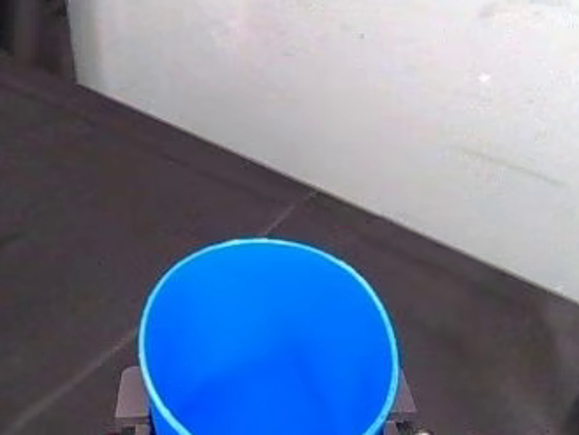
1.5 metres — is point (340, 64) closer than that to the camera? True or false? true
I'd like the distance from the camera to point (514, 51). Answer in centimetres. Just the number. 73.8
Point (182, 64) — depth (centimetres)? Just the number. 103.0
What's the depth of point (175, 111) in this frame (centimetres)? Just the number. 108.1
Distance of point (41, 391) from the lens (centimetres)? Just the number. 40.0
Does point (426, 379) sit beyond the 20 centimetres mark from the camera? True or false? true
